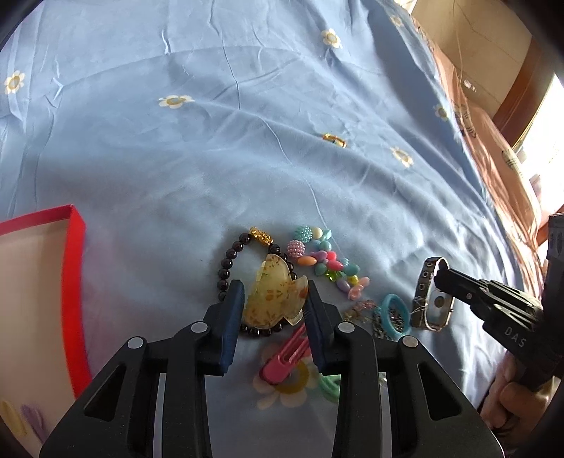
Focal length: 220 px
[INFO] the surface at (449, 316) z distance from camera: 12.1 centimetres
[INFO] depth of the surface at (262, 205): 17.0 centimetres
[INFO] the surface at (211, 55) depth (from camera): 24.5 centimetres
